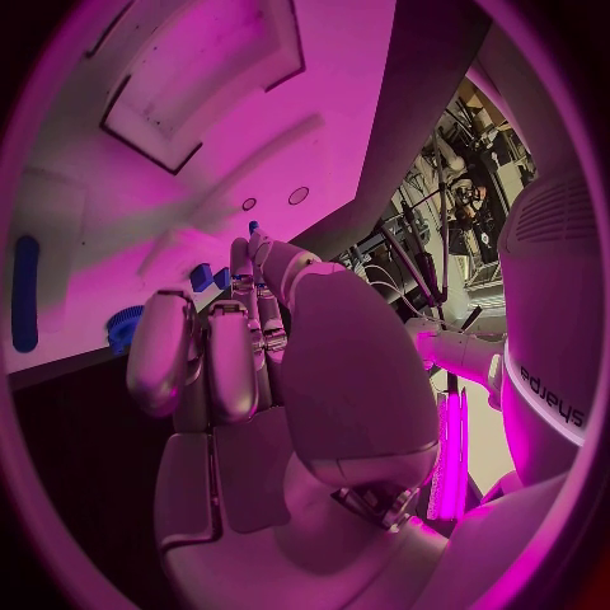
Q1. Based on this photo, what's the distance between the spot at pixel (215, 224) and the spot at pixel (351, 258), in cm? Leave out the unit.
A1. 135.7

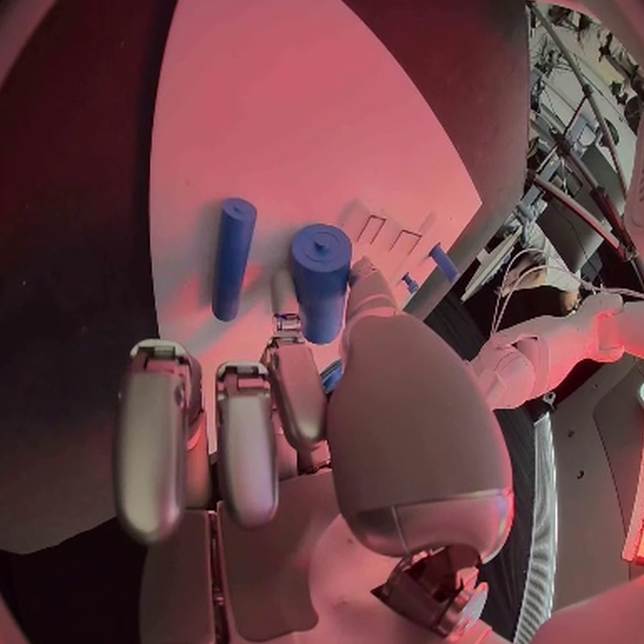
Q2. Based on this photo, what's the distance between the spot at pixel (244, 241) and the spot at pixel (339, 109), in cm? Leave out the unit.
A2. 6.4

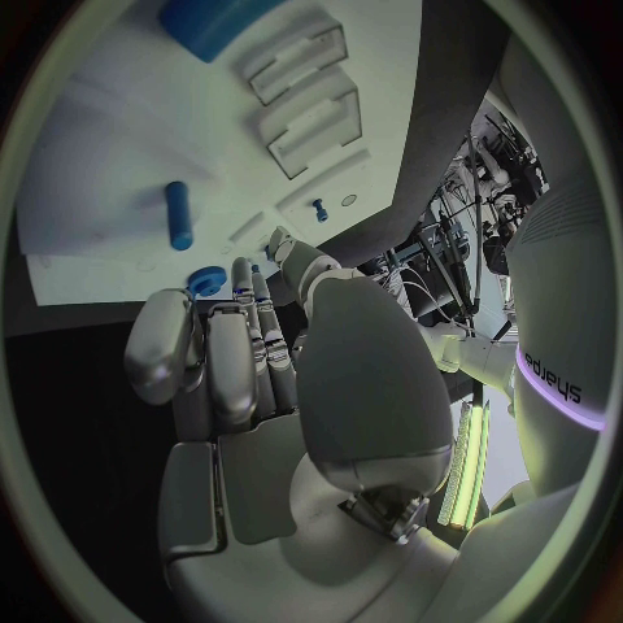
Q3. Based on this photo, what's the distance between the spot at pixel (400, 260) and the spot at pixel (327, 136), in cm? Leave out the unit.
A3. 142.4

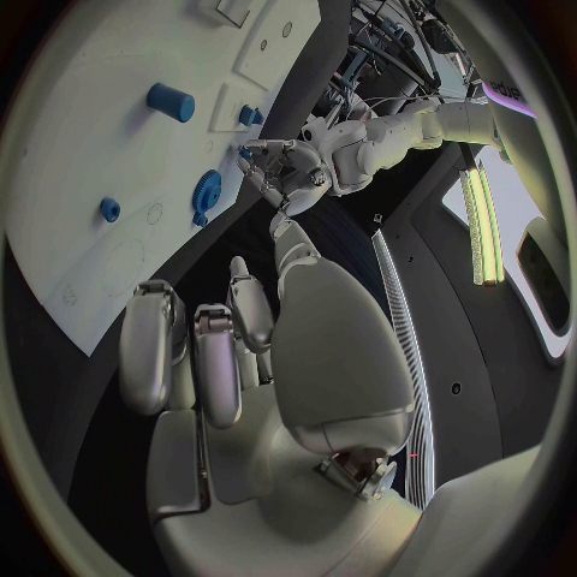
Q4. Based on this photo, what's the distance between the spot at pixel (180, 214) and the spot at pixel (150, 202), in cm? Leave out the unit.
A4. 7.2

